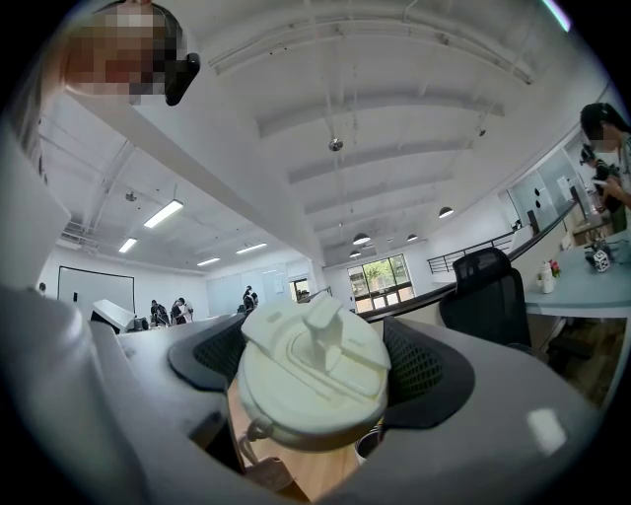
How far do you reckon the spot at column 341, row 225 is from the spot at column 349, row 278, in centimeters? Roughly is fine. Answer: 276 cm
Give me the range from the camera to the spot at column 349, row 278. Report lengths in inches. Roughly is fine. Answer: 281 in
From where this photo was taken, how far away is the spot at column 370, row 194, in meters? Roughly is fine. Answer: 4.59 m
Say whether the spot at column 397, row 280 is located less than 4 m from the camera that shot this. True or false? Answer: False
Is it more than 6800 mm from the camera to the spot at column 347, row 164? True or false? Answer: False
